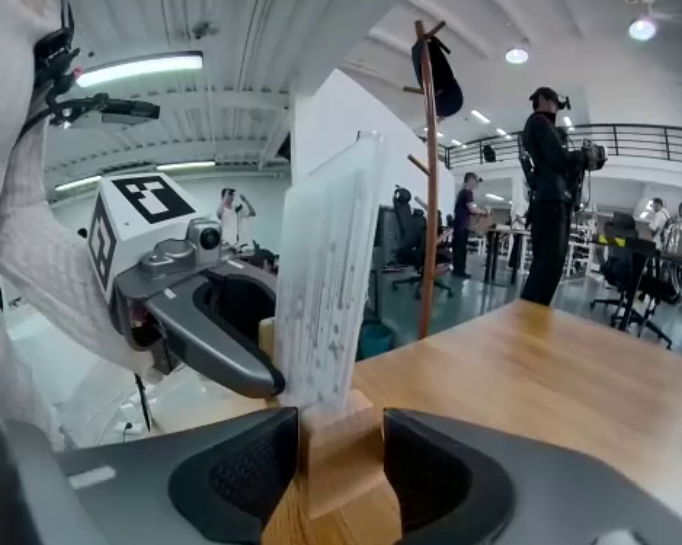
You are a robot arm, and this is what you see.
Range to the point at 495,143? 198.0 inches
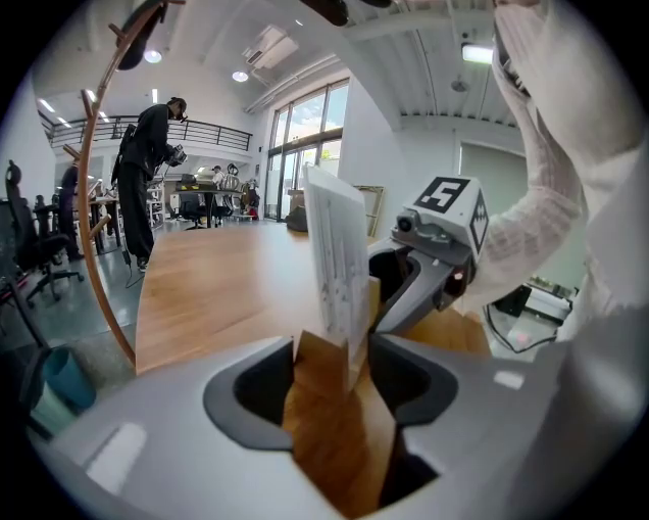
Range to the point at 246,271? 11.0 inches
